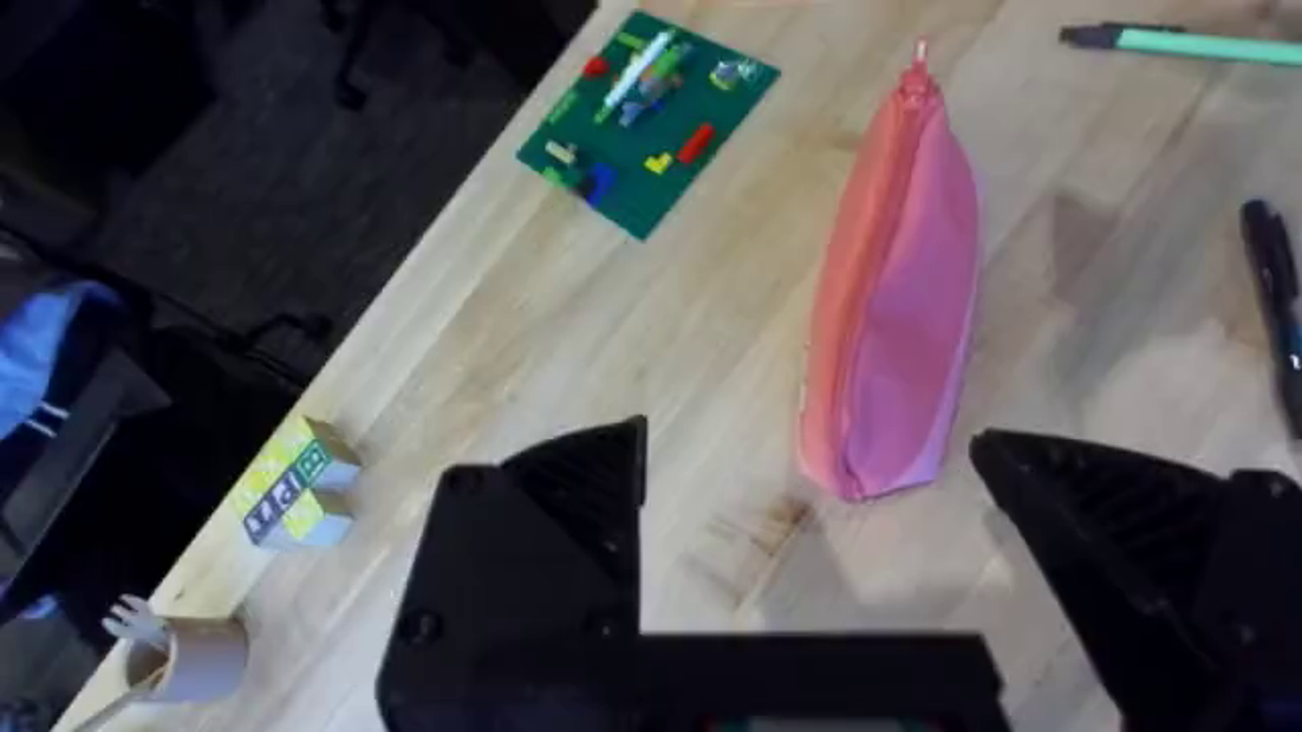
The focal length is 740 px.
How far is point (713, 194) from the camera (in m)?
0.53
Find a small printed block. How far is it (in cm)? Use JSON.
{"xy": [296, 484], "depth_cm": 56.2}
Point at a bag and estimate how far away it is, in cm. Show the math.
Position in the image: (890, 328)
Edge pixels: (864, 499), (927, 68)
Span in the image = sqrt((927 - 864)^2 + (499 - 68)^2) = 436 px
True span: about 23.4 cm
Distance = focal length * true span / span in the image = 740 * 23.4 / 436 = 39.7 cm
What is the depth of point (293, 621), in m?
0.56
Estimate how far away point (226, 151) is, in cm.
246.7
